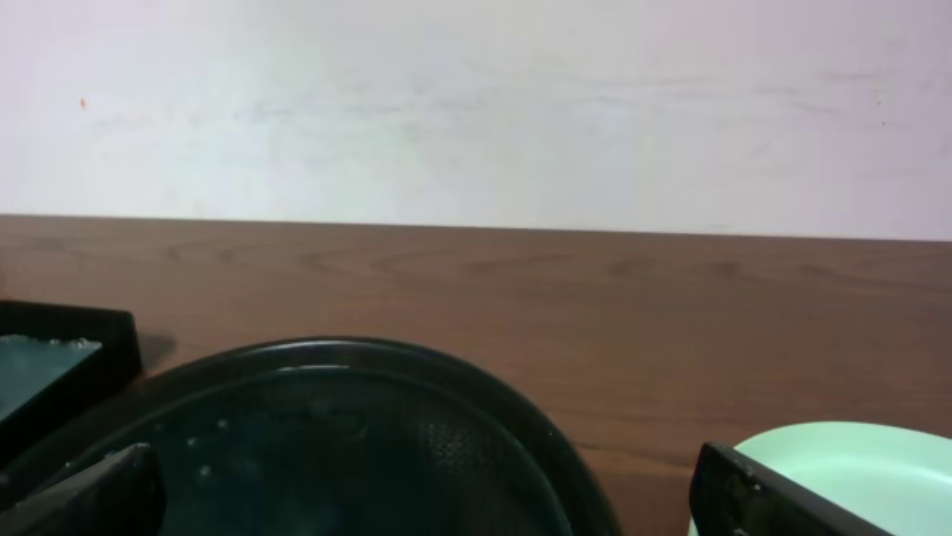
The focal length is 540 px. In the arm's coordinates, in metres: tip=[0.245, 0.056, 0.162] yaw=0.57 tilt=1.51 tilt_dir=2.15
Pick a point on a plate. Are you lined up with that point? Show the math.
Plate: pixel (876, 469)
Where the gripper would land if lowered straight down: below the image
Gap right in the image ≈ 0.213 m
Gap up in the image ≈ 0.130 m
Image right, in the arm's axes = (cos(yaw), sin(yaw)) = (cos(0.57), sin(0.57)) = (0.842, 0.540)
Image up, in the arm's axes = (-sin(yaw), cos(yaw)) = (-0.540, 0.842)
Move = gap right × image right + gap up × image up = 0.213 × (0.842, 0.540) + 0.130 × (-0.540, 0.842) = (0.109, 0.224) m
Target = tip + move = (0.245, 0.056) + (0.109, 0.224) = (0.354, 0.280) m
Distance to move = √(0.109² + 0.224²) = 0.249 m
Lined up (within 0.02 m)? 0.249 ≥ 0.02, so no
